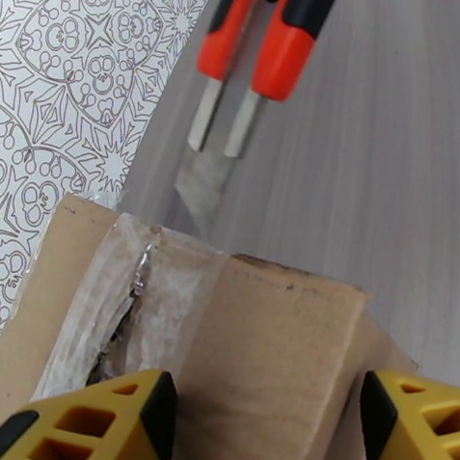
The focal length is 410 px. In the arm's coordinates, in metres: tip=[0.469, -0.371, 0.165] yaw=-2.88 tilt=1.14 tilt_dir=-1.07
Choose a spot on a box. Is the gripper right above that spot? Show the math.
Box: pixel (269, 346)
Spot straight below the gripper: (273, 393)
Gap right in the picture: about 0.005 m
Gap up in the picture: about 0.009 m
Picture right, in the arm's axes = (cos(yaw), sin(yaw)) = (cos(-2.88), sin(-2.88)) = (-0.966, -0.259)
Picture up, in the arm's axes = (-sin(yaw), cos(yaw)) = (0.259, -0.966)
Move = gap right * picture right + gap up * picture up = 0.005 * (-0.966, -0.259) + 0.009 * (0.259, -0.966) = (-0.002, -0.010) m
Target = tip + move = (0.469, -0.371) + (-0.002, -0.010) = (0.467, -0.381) m
Length of the move = sqrt((-0.002)^2 + (-0.010)^2) = 0.010 m
Lined up (within 0.02 m)? 0.010 < 0.02, so yes
